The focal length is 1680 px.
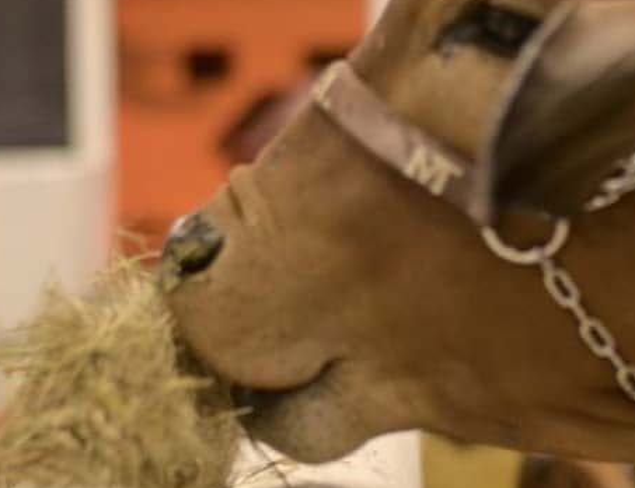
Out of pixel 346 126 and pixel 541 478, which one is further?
pixel 541 478

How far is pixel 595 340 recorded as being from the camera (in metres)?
1.10

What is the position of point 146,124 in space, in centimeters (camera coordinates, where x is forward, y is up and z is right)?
(1071, 76, -109)

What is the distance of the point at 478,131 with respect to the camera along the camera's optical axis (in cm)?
106

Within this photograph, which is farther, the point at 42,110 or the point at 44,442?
the point at 42,110

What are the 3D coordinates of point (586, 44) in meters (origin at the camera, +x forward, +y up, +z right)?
(0.95, 0.11, 0.15)

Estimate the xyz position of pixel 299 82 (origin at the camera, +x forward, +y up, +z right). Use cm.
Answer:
(1047, 101, -11)

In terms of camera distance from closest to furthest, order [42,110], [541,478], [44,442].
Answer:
[44,442]
[541,478]
[42,110]

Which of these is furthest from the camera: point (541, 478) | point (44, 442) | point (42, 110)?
point (42, 110)

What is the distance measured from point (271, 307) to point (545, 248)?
0.19m

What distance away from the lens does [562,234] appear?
3.52 feet

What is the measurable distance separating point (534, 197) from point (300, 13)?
32.0ft

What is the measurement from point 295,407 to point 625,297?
0.23m

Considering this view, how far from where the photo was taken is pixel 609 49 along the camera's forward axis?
945 mm

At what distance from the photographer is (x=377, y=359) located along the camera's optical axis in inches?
44.6

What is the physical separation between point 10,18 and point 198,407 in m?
7.34

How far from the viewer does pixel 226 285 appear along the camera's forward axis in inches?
44.4

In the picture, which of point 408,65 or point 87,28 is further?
point 87,28

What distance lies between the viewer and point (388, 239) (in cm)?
111

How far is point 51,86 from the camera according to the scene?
27.4ft

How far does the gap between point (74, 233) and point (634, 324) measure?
5123 mm

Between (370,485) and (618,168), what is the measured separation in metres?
0.29

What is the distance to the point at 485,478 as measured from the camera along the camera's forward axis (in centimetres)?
444
